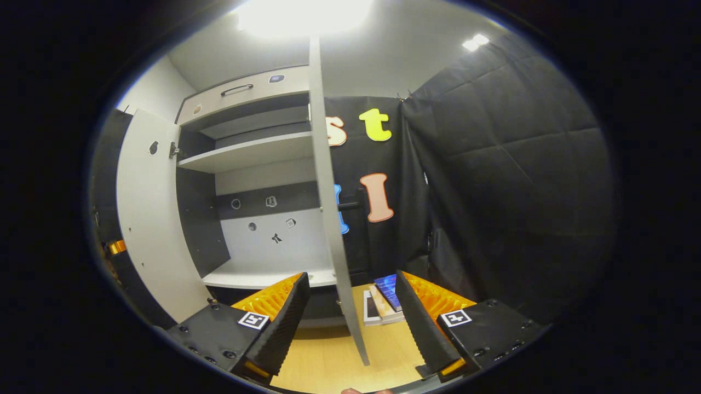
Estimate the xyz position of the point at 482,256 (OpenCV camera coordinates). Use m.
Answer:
(0.631, 0.305, 0.639)

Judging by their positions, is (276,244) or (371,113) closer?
(276,244)

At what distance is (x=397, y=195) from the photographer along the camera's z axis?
1057 mm

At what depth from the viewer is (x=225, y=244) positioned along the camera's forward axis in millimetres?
642

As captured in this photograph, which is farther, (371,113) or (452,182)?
(371,113)

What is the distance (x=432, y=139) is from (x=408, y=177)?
310 mm

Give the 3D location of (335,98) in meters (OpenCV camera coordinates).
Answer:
(-0.111, -0.787, 1.004)

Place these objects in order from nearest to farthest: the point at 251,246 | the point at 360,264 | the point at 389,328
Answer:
1. the point at 389,328
2. the point at 251,246
3. the point at 360,264

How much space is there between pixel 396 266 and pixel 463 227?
513 mm

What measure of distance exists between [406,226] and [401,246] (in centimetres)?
14.9

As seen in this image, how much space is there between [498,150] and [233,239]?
1.20 metres

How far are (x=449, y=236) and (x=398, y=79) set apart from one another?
1.43 m

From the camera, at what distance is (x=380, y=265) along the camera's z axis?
1.02m

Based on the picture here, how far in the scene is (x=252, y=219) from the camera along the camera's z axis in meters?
0.67

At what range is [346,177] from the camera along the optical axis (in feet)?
3.22

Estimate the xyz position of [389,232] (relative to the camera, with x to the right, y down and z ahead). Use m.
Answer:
(0.226, 0.214, 1.036)

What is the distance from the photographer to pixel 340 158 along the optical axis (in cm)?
98.0

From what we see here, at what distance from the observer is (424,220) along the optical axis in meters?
1.01

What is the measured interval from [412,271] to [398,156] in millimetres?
846

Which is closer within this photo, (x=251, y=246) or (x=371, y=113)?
(x=251, y=246)

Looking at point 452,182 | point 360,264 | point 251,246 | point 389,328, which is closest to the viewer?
point 389,328

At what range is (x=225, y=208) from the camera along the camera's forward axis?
0.64 metres

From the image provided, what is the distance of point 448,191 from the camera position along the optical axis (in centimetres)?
85.5
